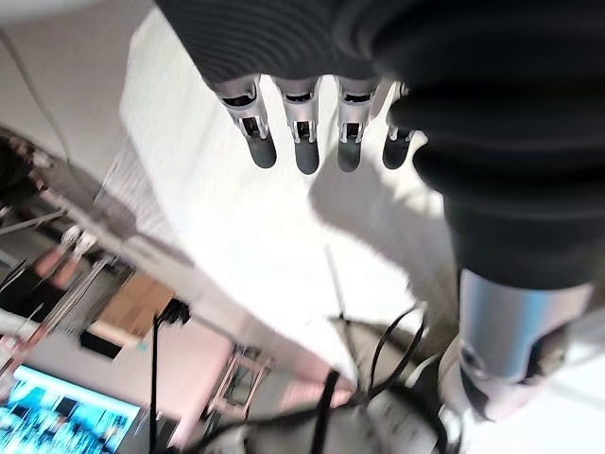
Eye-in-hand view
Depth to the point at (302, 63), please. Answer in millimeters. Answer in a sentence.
The camera is separated from the point at (302, 63) by 64 mm.
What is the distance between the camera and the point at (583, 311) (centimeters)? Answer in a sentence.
The point at (583, 311) has a depth from the camera of 21.6 cm.
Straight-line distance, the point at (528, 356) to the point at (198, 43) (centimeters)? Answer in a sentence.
The direct distance between the point at (528, 356) and the point at (198, 43) works out to 11.0 cm.
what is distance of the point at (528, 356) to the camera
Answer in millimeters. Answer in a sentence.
Looking through the camera, the point at (528, 356) is about 77 mm away.
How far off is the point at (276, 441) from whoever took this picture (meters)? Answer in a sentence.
Looking through the camera, the point at (276, 441) is about 0.163 m away.
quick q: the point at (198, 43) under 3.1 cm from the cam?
no
